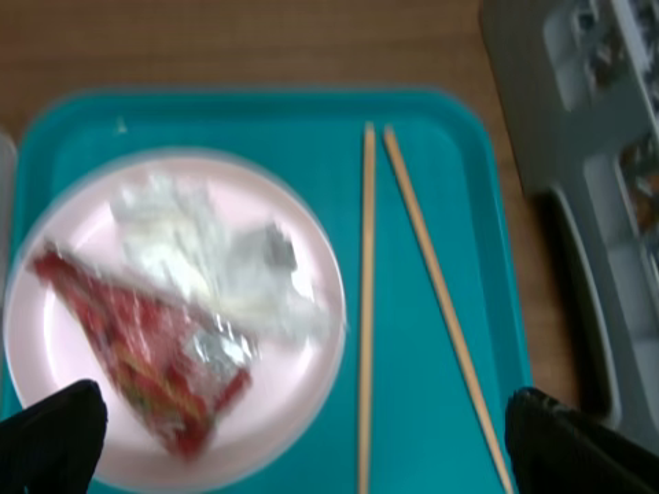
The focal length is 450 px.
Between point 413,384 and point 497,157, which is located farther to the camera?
point 497,157

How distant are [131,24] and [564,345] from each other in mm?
373

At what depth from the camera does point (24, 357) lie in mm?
233

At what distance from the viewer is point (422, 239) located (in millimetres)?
297

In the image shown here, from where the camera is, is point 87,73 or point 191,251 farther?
point 87,73

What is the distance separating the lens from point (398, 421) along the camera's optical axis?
0.27m

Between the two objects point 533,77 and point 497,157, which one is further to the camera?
point 497,157

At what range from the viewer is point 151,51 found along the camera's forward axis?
12.07 inches

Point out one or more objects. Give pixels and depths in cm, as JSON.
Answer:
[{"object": "white plate", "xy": [36, 324], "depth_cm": 24.2}, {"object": "teal tray", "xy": [445, 137], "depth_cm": 32.1}, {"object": "crumpled white tissue", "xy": [212, 254], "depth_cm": 27.3}, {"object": "red wrapper", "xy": [150, 349], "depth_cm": 24.4}]

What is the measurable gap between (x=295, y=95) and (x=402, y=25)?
11.5 centimetres

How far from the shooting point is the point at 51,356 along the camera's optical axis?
24.3cm

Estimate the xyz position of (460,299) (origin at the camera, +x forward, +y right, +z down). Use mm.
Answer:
(297, 86, 35)

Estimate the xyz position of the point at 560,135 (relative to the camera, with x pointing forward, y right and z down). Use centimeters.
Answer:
(28.9, 14.7, -7.1)

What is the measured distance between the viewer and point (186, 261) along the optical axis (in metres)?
0.27

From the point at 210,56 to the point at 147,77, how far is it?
46mm

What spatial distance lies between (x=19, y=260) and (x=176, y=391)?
11.6 cm

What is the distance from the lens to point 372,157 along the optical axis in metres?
0.30

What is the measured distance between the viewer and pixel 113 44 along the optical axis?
303 millimetres
